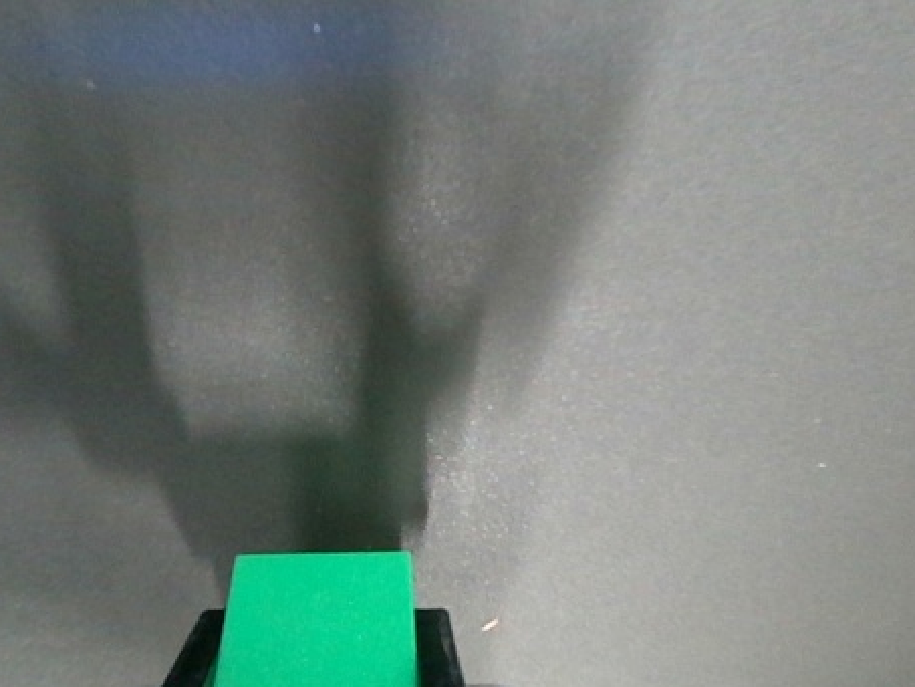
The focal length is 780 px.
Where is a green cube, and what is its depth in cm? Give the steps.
Pixel: (317, 661)
Opposite edges: (214, 683), (418, 683)
Apparent size = 418 - 214 = 204 px
Real size ≈ 3.2 cm
Distance = focal length · real size / apparent size = 780 · 3.2 / 204 = 12.2 cm
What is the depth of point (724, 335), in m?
0.139
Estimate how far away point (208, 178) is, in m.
0.121
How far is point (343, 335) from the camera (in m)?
0.138
